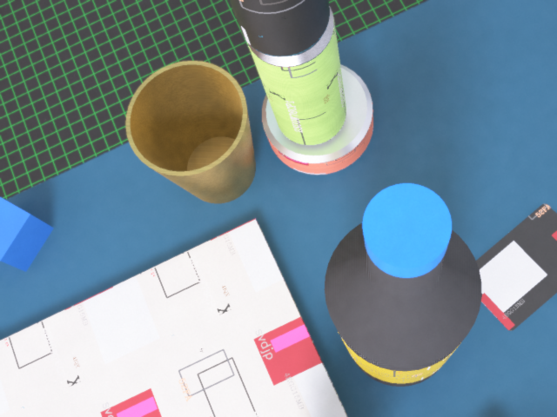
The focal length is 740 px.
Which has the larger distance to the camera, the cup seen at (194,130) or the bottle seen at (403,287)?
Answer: the cup
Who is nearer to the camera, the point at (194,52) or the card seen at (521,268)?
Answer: the card seen at (521,268)
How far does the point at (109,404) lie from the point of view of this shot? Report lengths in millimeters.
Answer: about 538 millimetres
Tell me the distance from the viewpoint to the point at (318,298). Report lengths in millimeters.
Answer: about 551 millimetres
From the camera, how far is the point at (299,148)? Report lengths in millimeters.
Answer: about 550 millimetres
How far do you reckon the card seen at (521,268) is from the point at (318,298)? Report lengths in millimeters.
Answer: about 149 millimetres
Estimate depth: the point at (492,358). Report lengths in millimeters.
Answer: about 521 millimetres
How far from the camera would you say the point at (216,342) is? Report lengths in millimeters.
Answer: about 540 millimetres
